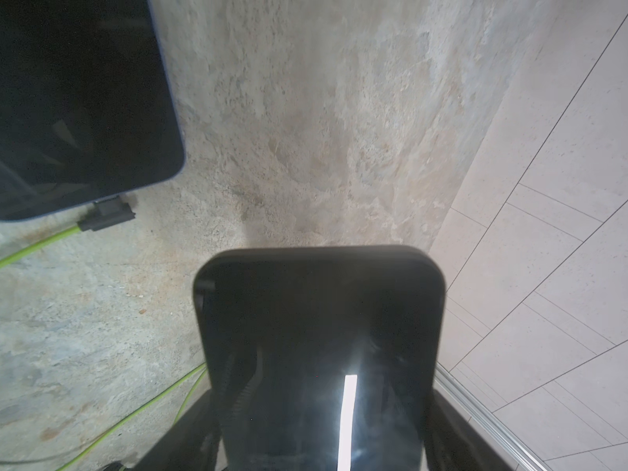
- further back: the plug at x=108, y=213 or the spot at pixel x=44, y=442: the spot at pixel x=44, y=442
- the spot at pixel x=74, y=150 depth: 97 millimeters
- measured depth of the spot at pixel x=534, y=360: 511 millimeters
